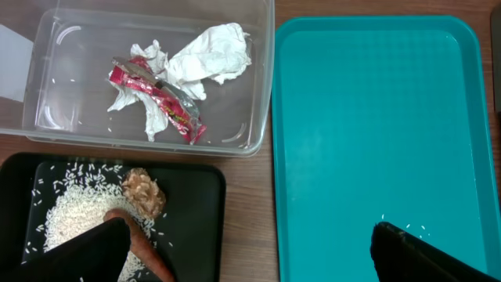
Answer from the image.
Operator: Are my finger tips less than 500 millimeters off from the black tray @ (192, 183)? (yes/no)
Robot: yes
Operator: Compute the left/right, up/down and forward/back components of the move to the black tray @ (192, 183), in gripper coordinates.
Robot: left by 80 millimeters, down by 131 millimeters and forward by 214 millimeters
